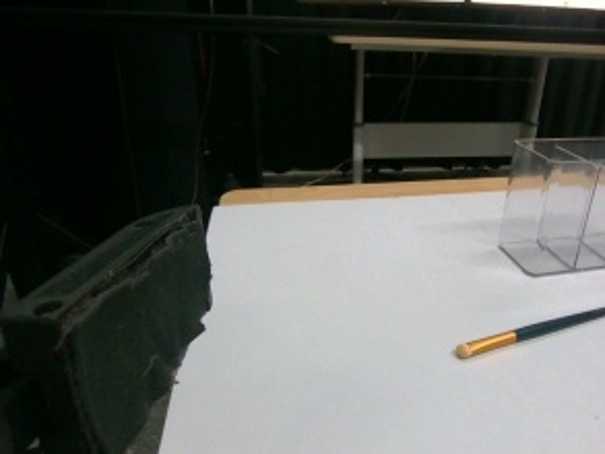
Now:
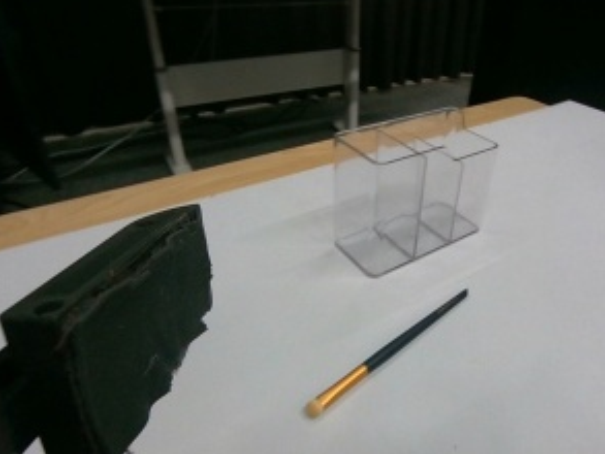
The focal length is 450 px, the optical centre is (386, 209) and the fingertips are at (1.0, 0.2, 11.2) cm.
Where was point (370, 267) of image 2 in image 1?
[530, 268]
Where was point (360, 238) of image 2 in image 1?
[523, 246]
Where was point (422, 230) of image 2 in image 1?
[584, 250]
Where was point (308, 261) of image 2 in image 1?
[472, 253]
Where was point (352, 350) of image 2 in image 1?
[504, 322]
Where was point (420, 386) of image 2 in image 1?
[566, 364]
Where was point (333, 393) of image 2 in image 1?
[482, 344]
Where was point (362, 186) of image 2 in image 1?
[529, 210]
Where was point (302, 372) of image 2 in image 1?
[456, 326]
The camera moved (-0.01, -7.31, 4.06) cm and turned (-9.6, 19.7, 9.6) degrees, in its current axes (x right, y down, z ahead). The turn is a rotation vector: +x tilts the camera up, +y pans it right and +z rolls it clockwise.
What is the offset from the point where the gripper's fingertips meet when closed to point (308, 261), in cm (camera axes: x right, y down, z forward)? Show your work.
Match in image 1: (472, 253)
Lens distortion: small
Corrected for the turn = (472, 253) rotated by (9.6, -19.7, -9.6) degrees = (316, 175)
Disparity in y = 175 - 261 = -86 px
Pixels from centre = 175 - 209 = -34 px
Depth = (focal length · move down - pixels from centre · move ahead) / disparity = (450 · (-7.31) - (-34) · 4.06) / (-86) = (-3289.5 - (-138.04)) / (-86) = -3151.46 / (-86) = 36.6 cm
Right of the camera = (x - centre x) · depth / focal length = (308 - 386) · 36.6 / 450 = -6.3 cm
Down from the camera = (y - centre y) · depth / focal length = (261 - 209) · 36.6 / 450 = 4.2 cm
Offset = (right, down, depth) - fingertips = (-6.3, 4.2, 36.6) - (1.0, 0.2, 11.2) = (-7.3, 4.0, 25.4) cm
Between the fingers? no
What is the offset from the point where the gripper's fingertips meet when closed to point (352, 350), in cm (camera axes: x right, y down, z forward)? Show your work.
Match in image 1: (504, 322)
Lens distortion: small
Corrected for the turn = (504, 322) rotated by (9.6, -19.7, -9.6) degrees = (356, 234)
Disparity in y = 234 - 350 = -116 px
Pixels from centre = 234 - 209 = 25 px
Depth = (focal length · move down - pixels from centre · move ahead) / disparity = (450 · (-7.31) - 25 · 4.06) / (-116) = (-3289.5 - 101.5) / (-116) = -3391 / (-116) = 29.2 cm
Right of the camera = (x - centre x) · depth / focal length = (352 - 386) · 29.2 / 450 = -2.2 cm
Down from the camera = (y - centre y) · depth / focal length = (350 - 209) · 29.2 / 450 = 9.1 cm
Offset = (right, down, depth) - fingertips = (-2.2, 9.1, 29.2) - (1.0, 0.2, 11.2) = (-3.2, 8.9, 18.0) cm
Between the fingers? no
